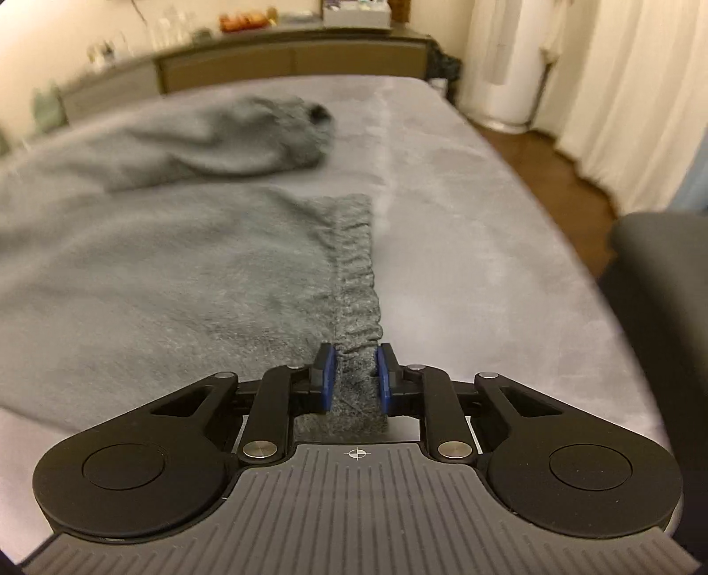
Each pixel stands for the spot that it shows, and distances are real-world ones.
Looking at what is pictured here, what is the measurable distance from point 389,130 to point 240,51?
1.240 m

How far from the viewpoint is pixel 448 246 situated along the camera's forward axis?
0.776 feet

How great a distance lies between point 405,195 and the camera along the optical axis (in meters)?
0.272

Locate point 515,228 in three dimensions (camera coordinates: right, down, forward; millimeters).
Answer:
(128, -51, 255)

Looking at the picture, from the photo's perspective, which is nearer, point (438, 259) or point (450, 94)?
point (438, 259)

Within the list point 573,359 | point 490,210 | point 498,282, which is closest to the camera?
point 573,359

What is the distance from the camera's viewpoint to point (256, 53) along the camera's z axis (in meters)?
1.104

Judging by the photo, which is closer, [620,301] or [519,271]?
[519,271]

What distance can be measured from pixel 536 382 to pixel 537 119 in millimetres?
1914

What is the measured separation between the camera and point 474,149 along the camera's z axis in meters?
0.337

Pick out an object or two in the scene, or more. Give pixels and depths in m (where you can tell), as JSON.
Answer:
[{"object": "grey bed", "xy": [487, 243], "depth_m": 0.240}, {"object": "grey sweater", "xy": [155, 266]}, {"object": "elastic waistband", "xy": [356, 274]}]

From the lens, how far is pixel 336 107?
383mm

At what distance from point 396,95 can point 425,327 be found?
382 millimetres

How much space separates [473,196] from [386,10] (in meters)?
1.347

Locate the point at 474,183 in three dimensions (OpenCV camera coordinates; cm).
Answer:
(10.6, -10.1, 29.3)

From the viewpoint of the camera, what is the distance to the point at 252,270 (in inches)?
7.00

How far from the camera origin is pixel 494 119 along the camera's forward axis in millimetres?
1514

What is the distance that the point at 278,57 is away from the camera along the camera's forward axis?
3.740 ft
